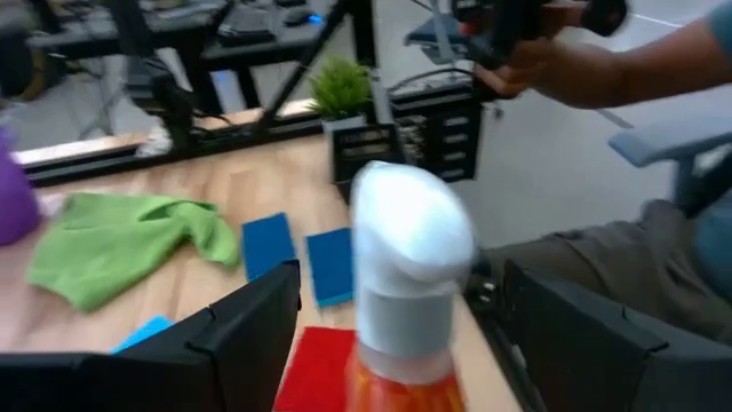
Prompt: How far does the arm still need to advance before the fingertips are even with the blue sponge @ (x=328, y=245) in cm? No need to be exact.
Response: 32

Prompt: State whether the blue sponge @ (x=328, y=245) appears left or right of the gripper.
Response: left

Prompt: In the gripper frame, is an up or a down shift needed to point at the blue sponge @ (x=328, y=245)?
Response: down

